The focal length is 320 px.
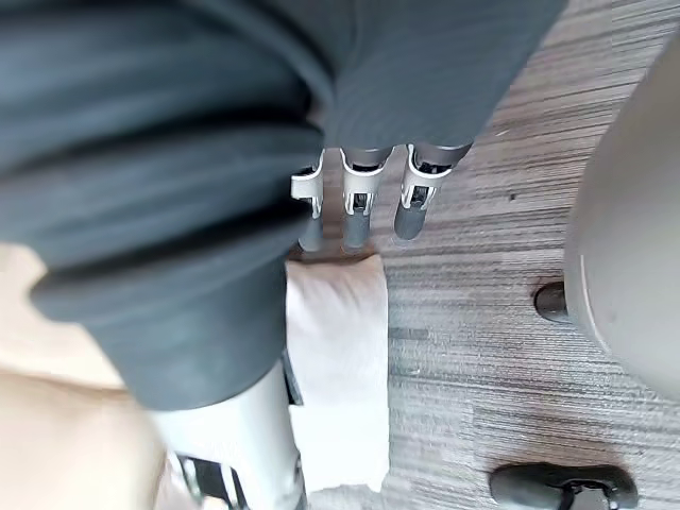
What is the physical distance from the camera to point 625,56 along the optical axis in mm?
511

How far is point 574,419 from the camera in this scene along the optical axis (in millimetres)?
500

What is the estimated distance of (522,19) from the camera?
0.205ft

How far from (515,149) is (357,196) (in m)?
0.546

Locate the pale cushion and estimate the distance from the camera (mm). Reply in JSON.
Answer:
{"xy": [335, 362], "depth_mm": 517}

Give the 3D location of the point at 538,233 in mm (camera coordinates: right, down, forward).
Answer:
(351, -59, 545)

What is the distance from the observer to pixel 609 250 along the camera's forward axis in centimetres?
13.4

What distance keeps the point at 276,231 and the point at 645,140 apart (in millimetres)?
143

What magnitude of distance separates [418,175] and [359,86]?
73 millimetres

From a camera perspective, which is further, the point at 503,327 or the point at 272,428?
the point at 503,327

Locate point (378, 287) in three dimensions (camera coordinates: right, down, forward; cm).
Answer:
(8.7, 3.6, 59.0)

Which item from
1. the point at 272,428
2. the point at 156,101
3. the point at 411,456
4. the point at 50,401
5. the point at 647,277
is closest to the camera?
the point at 156,101

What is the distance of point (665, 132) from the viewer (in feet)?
0.355

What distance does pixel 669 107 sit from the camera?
107mm

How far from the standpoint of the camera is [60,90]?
36mm

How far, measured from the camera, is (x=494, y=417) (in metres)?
0.545

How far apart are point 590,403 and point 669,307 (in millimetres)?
507

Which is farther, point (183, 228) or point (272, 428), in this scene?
point (272, 428)
